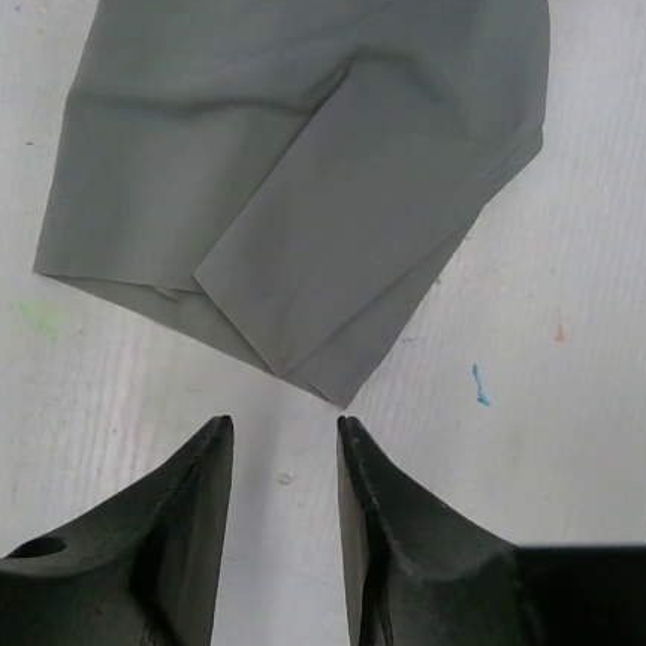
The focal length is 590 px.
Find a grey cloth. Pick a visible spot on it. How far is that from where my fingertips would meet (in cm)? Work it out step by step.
Where the fingertips would meet: at (287, 425), depth ~ 14.8 cm
Grey cloth: at (290, 136), depth ~ 20.5 cm
Ahead = object depth - fingertip depth = 20.5 - 14.8 = 5.7 cm
Right of the fingertips ~ -0.2 cm
Down from the fingertips ~ -9.2 cm
Total distance = sqrt(ahead**2 + right**2 + down**2) = sqrt(5.7**2 + (-0.2)**2 + (-9.2)**2) = 10.8 cm
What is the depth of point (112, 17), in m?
0.20
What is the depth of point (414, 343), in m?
0.21
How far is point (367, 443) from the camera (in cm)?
12.3
